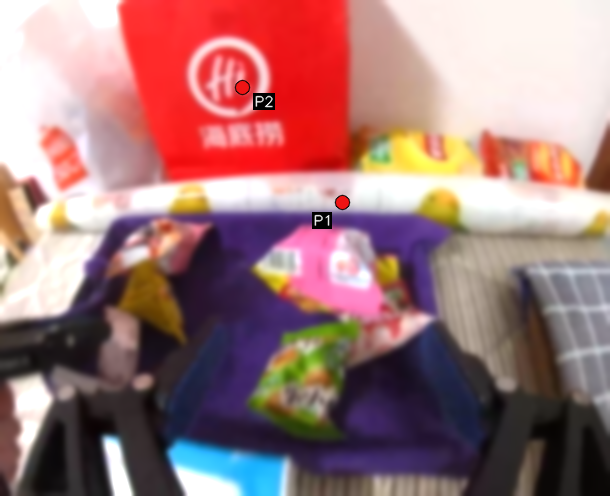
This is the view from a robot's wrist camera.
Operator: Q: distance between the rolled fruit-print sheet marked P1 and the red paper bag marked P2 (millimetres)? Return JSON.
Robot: {"value_mm": 146}
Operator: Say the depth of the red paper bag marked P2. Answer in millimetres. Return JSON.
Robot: {"value_mm": 243}
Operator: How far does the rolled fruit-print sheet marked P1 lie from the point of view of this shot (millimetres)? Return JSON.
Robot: {"value_mm": 264}
